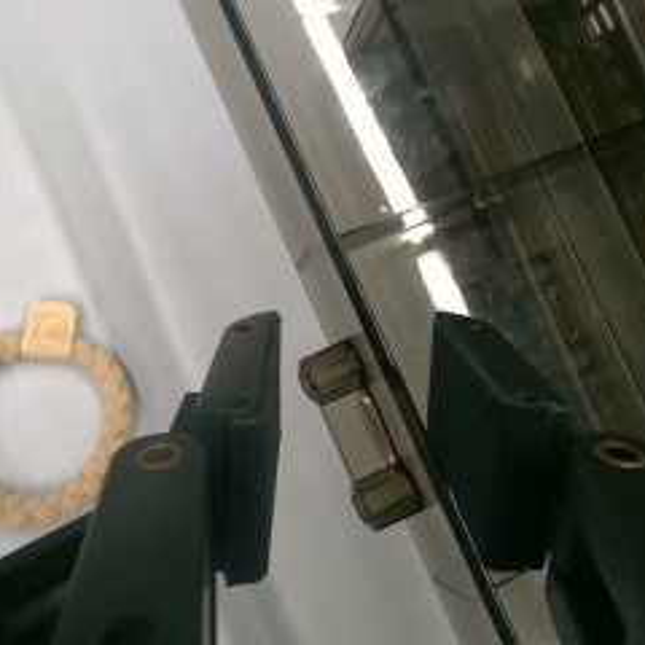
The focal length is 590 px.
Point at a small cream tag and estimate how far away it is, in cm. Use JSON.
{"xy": [49, 326], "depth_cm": 17.1}
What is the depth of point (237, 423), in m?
0.071
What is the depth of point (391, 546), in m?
0.190
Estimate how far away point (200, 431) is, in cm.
7.3
